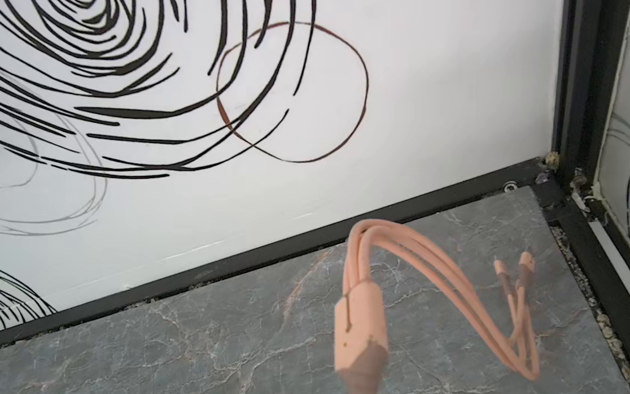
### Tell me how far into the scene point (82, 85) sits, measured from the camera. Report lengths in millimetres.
312 millimetres

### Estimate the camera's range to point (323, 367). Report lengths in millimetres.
294 millimetres

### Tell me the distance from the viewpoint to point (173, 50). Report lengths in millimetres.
288 millimetres

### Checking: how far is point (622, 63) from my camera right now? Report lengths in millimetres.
250 millimetres

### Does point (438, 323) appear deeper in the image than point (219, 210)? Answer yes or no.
no

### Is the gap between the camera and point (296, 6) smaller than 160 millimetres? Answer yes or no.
no

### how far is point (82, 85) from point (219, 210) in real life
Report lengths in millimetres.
146 millimetres

